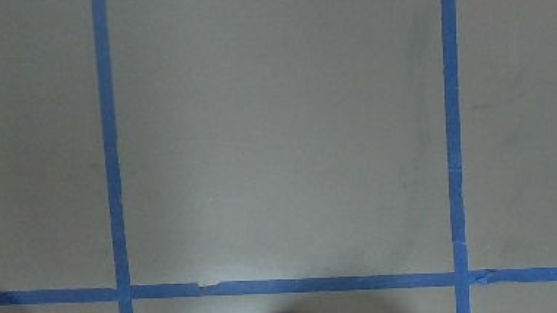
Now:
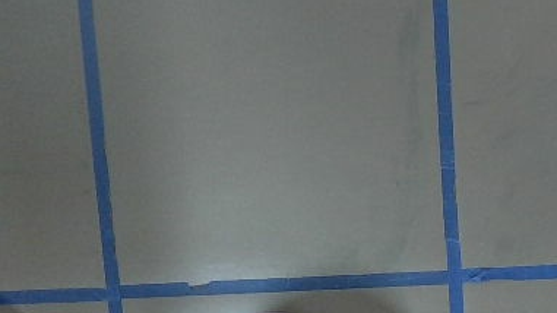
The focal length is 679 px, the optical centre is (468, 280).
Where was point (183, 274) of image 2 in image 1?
[193, 275]
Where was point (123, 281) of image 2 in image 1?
[134, 282]
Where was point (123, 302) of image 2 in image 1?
[133, 302]
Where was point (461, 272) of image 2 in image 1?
[467, 274]
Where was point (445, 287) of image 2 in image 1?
[451, 289]
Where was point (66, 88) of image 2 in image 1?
[79, 91]
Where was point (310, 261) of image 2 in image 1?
[318, 262]
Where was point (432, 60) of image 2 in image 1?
[439, 65]
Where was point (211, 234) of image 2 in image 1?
[220, 236]
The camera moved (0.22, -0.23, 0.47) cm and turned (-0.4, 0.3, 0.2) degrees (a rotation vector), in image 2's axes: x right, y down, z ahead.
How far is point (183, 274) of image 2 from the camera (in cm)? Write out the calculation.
Match in image 1: (193, 275)
Lens distortion: small
Corrected for the turn = (193, 275) rotated by (0.4, -0.3, -0.2) degrees = (189, 271)
Parallax in x = 189 - 183 = 6 px, too small to triangulate
Depth ~ 48.2 cm
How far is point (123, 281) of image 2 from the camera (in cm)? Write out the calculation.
Match in image 1: (134, 282)
Lens distortion: small
Corrected for the turn = (134, 282) rotated by (0.4, -0.3, -0.2) degrees = (130, 278)
Parallax in x = 130 - 123 = 7 px, too small to triangulate
Depth ~ 48.2 cm
